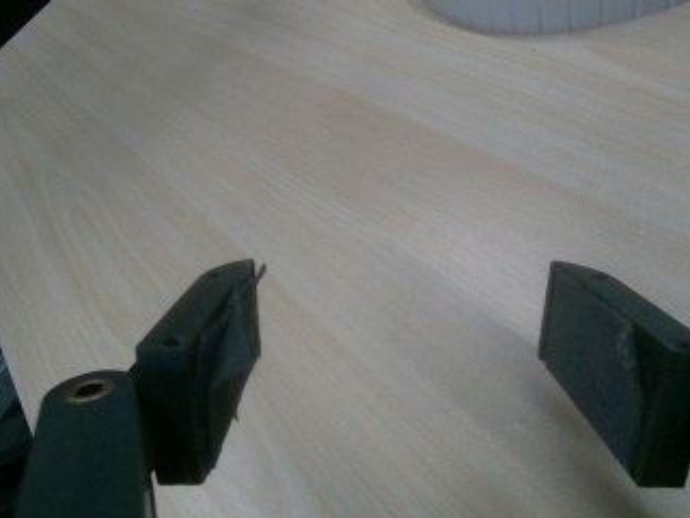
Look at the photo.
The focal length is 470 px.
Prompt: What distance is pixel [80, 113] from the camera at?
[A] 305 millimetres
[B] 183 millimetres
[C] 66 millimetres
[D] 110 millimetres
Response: A

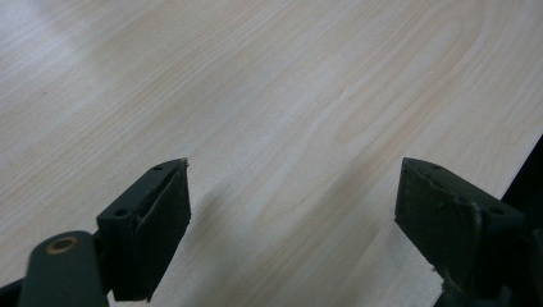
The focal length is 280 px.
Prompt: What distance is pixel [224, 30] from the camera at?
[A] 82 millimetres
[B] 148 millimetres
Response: B

